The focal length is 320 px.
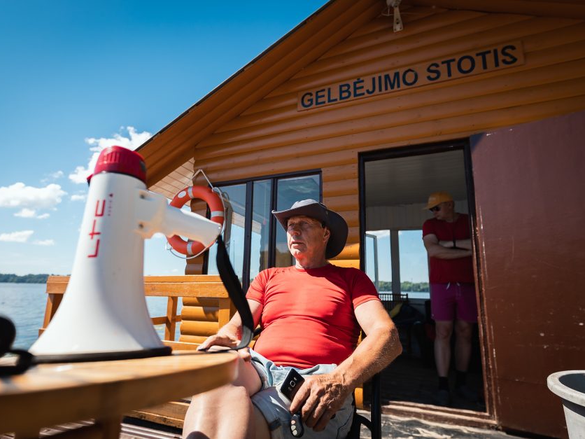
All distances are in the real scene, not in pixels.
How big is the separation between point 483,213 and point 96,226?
8.59 feet

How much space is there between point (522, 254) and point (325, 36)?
2680 mm

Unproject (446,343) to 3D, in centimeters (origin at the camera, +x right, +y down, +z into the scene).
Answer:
(133, 108, 287)

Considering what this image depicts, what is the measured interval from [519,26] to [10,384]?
376 cm

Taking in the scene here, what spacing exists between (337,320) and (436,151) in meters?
2.07

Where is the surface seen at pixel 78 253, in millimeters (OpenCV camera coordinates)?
(-384, 60, 557)

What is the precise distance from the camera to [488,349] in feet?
7.68

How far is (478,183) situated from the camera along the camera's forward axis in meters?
2.55

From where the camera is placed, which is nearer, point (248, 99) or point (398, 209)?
point (248, 99)

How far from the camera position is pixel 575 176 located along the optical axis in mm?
2229

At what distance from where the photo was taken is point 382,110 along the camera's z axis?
3.08m

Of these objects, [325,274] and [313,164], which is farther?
[313,164]

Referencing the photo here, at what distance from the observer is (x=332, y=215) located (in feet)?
6.37

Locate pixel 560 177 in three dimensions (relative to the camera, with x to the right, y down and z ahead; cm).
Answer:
(181, -29, 227)

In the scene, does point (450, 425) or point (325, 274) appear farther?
point (450, 425)

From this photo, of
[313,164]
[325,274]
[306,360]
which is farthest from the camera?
[313,164]

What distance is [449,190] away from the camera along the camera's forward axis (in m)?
8.08

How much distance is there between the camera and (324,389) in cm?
101

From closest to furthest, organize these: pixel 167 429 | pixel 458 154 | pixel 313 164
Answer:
pixel 167 429 → pixel 313 164 → pixel 458 154

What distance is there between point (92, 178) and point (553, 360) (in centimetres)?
270

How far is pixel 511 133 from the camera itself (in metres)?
2.47

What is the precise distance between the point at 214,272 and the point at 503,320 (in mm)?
2727

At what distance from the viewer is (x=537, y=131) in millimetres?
2381
